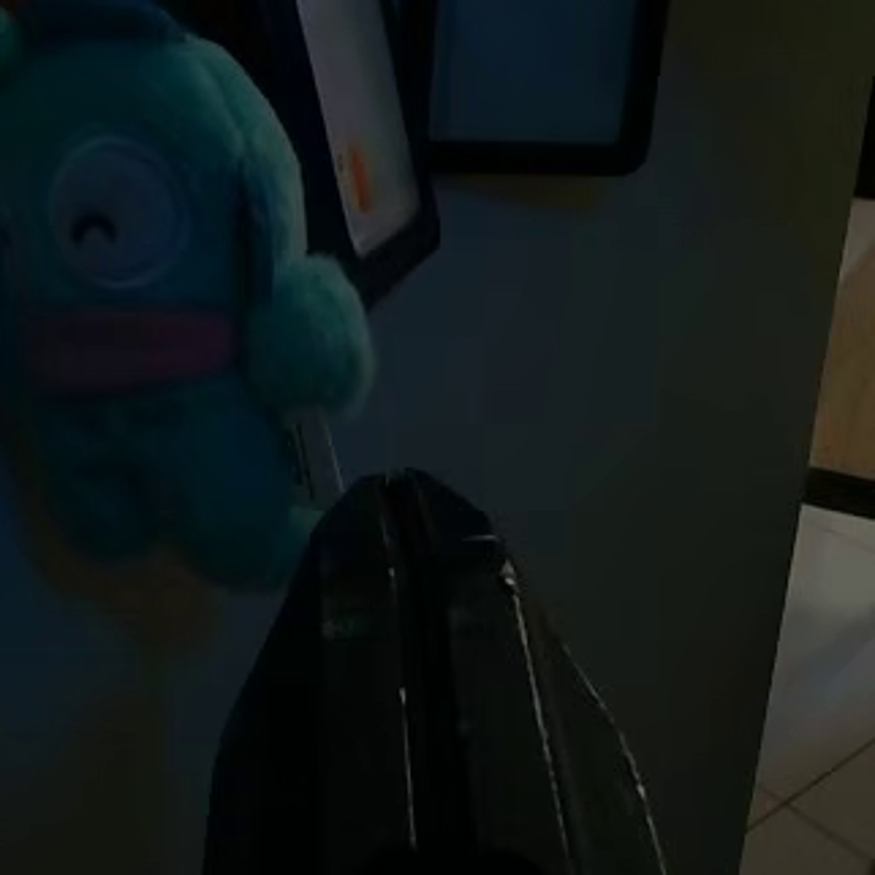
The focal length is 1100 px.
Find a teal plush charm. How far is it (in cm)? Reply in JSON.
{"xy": [167, 324], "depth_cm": 17.7}
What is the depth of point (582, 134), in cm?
26.9
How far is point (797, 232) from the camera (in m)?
0.362
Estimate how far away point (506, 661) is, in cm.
8.0
